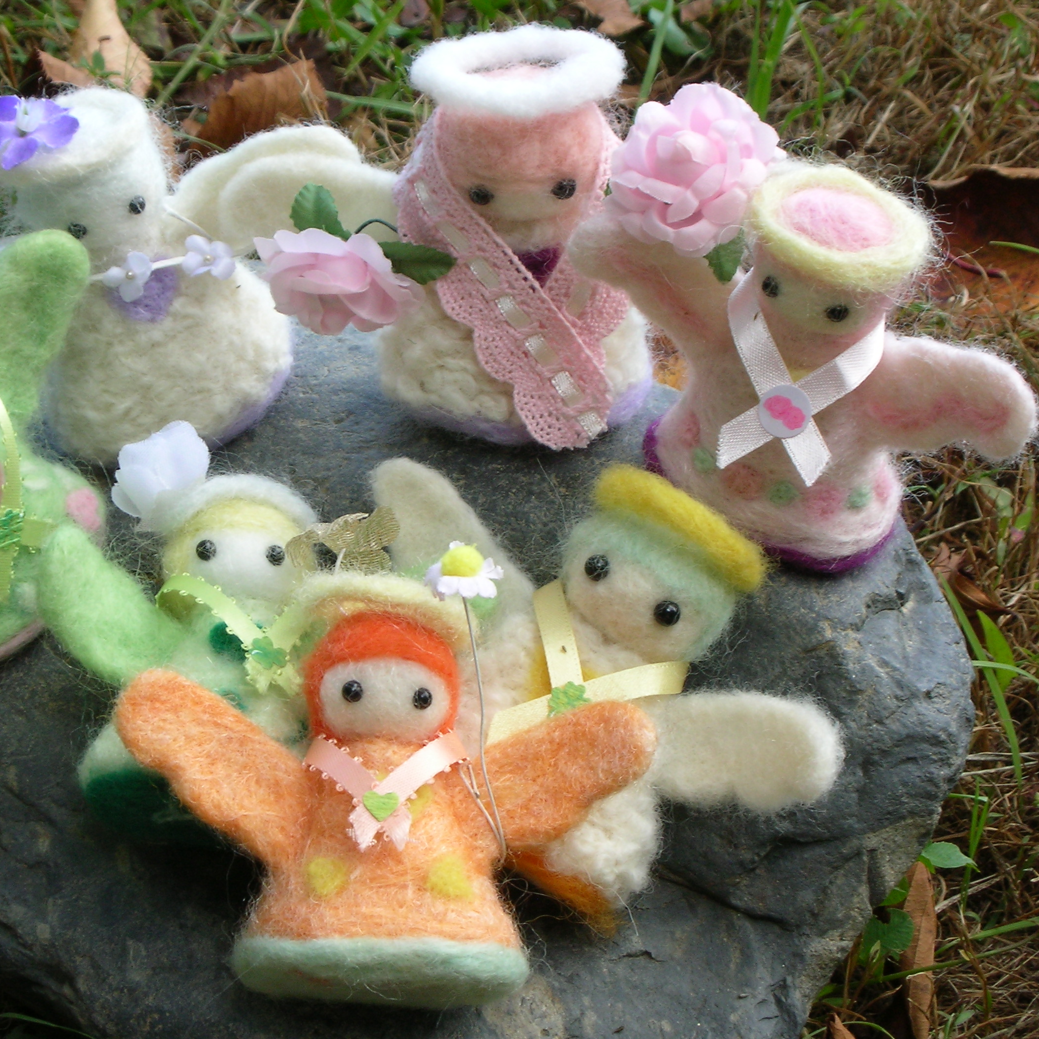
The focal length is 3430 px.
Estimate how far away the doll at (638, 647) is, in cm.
72.5
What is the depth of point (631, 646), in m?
0.699
